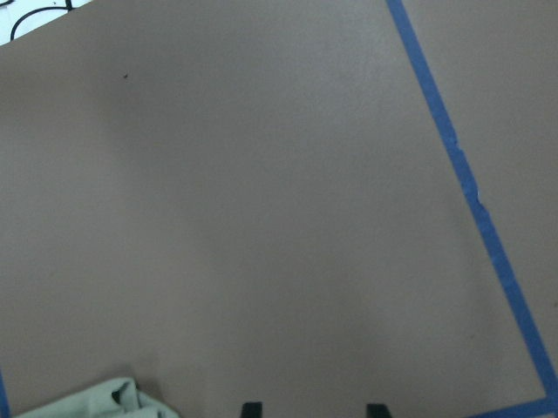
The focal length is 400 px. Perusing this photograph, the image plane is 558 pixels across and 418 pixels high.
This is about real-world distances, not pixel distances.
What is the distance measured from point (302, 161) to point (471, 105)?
0.122 meters

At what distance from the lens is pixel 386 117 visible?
0.288 m

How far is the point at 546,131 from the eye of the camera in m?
0.265

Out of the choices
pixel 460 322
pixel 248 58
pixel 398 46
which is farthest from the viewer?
pixel 248 58

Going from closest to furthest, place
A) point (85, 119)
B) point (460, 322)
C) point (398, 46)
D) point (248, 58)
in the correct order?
1. point (460, 322)
2. point (398, 46)
3. point (248, 58)
4. point (85, 119)

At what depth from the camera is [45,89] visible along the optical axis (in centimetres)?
35.0

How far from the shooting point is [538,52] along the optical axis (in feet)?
0.888

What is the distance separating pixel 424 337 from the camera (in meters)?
0.269

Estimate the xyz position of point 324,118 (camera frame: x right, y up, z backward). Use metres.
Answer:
(0.033, 0.066, -0.297)

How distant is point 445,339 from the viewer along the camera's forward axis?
26.6cm

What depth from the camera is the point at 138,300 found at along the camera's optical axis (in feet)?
1.020

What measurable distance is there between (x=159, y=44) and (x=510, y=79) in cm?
26.6

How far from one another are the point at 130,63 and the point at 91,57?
0.126 ft

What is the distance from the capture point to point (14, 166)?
0.349 meters

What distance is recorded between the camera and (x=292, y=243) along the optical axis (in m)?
0.292

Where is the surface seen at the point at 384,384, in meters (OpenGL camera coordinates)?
(0.070, -0.119, -0.271)

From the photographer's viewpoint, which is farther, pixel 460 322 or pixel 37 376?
pixel 37 376

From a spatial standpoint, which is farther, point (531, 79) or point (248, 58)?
point (248, 58)

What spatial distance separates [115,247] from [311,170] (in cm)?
16.7

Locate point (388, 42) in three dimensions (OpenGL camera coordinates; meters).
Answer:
(0.079, 0.120, -0.293)

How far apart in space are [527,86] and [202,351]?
29.3cm

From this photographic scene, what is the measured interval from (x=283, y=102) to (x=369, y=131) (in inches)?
2.66

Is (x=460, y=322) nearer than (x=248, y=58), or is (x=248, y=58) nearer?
(x=460, y=322)
